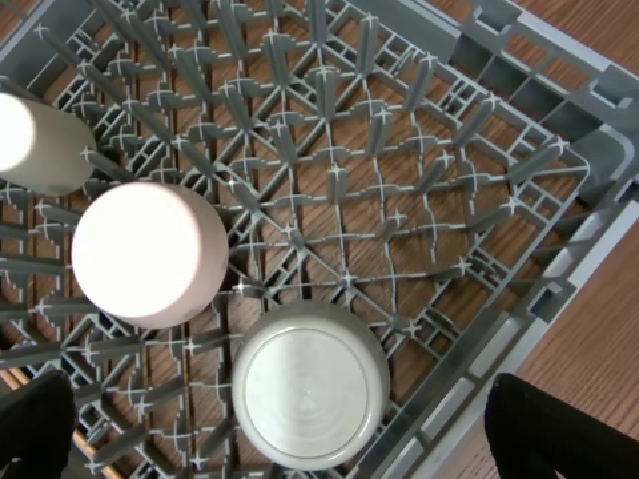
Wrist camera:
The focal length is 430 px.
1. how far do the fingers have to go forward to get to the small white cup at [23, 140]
231 mm
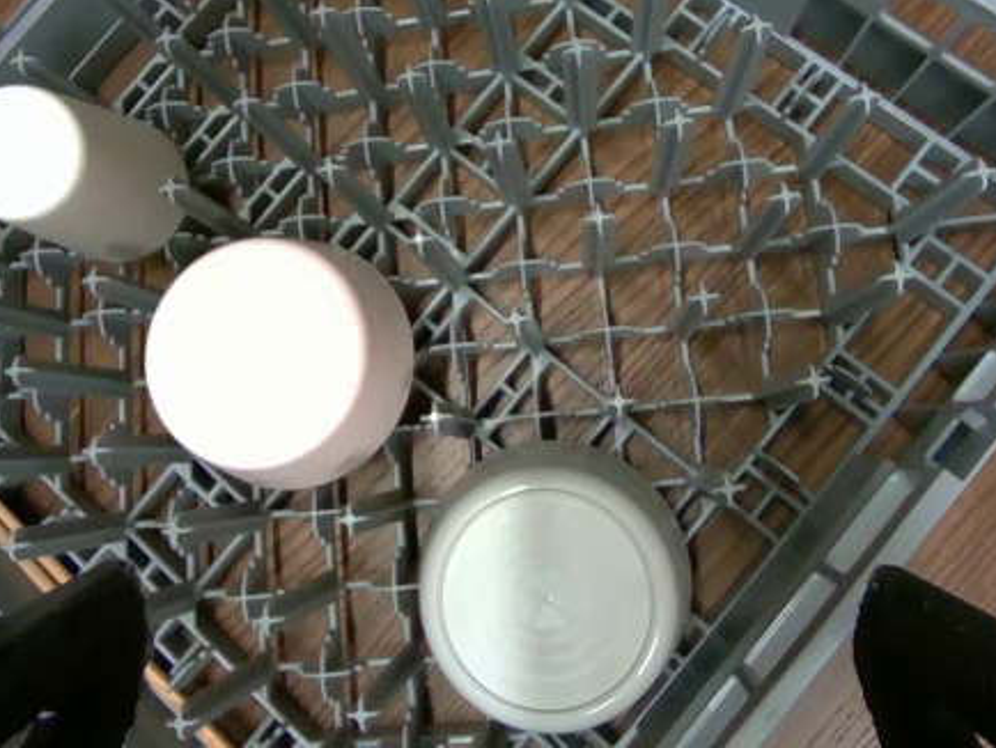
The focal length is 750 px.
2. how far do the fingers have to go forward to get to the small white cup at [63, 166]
234 mm
